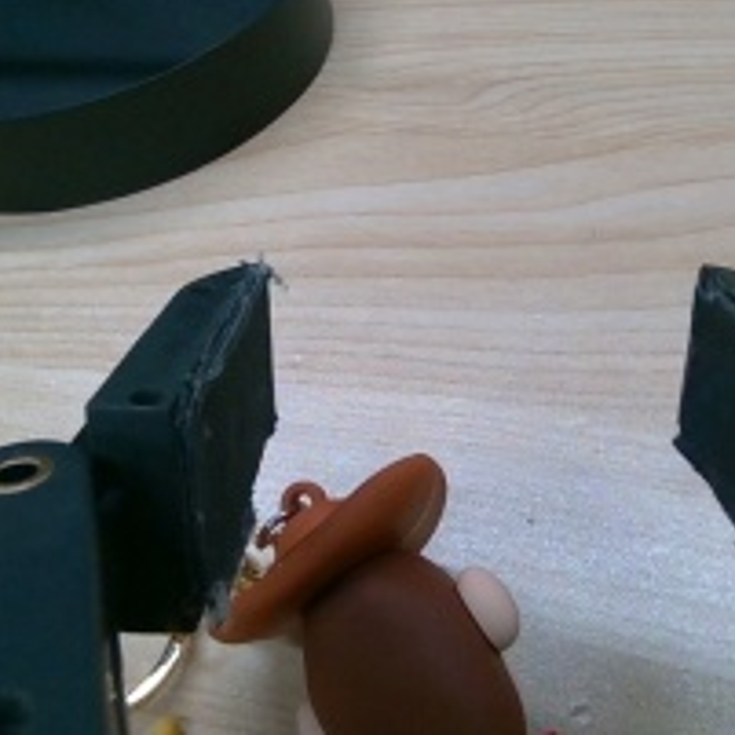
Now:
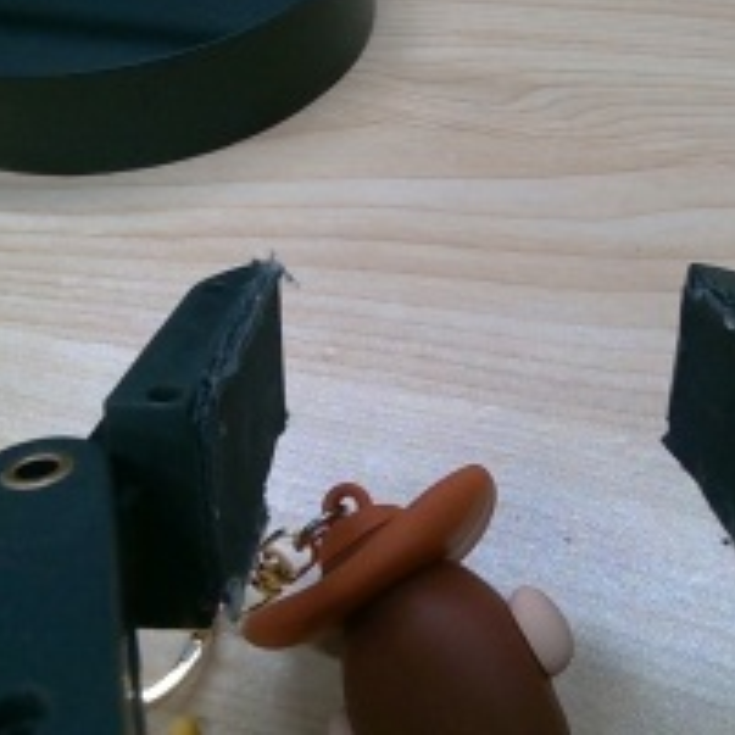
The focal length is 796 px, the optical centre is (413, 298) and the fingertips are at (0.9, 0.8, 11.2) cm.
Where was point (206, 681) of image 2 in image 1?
[187, 683]
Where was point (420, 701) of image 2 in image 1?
[372, 682]
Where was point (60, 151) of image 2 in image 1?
[37, 189]
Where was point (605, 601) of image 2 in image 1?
[568, 577]
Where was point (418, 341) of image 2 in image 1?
[382, 342]
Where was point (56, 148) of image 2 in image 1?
[34, 186]
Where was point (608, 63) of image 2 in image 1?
[563, 54]
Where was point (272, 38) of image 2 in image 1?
[235, 58]
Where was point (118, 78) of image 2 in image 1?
[91, 112]
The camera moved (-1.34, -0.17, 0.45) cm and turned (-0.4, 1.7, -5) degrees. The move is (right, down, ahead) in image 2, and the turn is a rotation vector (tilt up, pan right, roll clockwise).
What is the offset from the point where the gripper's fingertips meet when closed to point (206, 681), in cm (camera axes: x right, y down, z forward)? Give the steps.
In image 1: (187, 683)
Lens distortion: small
Without the rotation = (187, 683) rotated by (0.4, -1.7, 5) degrees = (129, 658)
Parallax in x = 129 − 206 = -77 px
Pixels from centre = 129 − 413 = -284 px
Depth = (focal length × move right − pixels from centre × move ahead) / parallax = (796 × (-1.34) − (-284) × 0.45) / (-77) = (-1066.64 − (-127.8)) / (-77) = -938.84 / (-77) = 12.2 cm
Right of the camera = (x − centre x) × depth / focal length = (206 − 413) × 12.2 / 796 = -3.2 cm
Down from the camera = (y − centre y) × depth / focal length = (681 − 298) × 12.2 / 796 = 5.9 cm
From the fingertips = (right, down, depth) − fingertips = (-3.2, 5.9, 12.2) − (0.9, 0.8, 11.2) = (-4.1, 5.1, 1.0) cm
Is that point where the fingertips would close? no
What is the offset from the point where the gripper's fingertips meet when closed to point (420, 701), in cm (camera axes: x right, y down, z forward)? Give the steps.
In image 1: (372, 682)
Lens distortion: small
Without the rotation = (372, 682) rotated by (0.4, -1.7, 5) degrees = (315, 670)
Parallax in x = 315 − 420 = -105 px
Pixels from centre = 315 − 413 = -98 px
Depth = (focal length × move right − pixels from centre × move ahead) / parallax = (796 × (-1.34) − (-98) × 0.45) / (-105) = (-1066.64 − (-44.1)) / (-105) = -1022.54 / (-105) = 9.7 cm
Right of the camera = (x − centre x) × depth / focal length = (420 − 413) × 9.7 / 796 = 0.1 cm
Down from the camera = (y − centre y) × depth / focal length = (701 − 298) × 9.7 / 796 = 4.9 cm
From the fingertips = (right, down, depth) − fingertips = (0.1, 4.9, 9.7) − (0.9, 0.8, 11.2) = (-0.8, 4.1, -1.5) cm
Is that point where the fingertips would close? no
